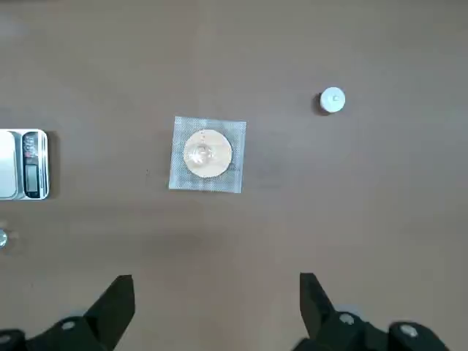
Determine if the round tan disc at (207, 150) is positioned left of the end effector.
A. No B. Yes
B
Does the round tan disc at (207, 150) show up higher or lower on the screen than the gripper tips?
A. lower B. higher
B
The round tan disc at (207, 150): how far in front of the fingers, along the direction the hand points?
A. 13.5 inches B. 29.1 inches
A
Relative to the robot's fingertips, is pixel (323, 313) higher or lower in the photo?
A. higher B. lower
B
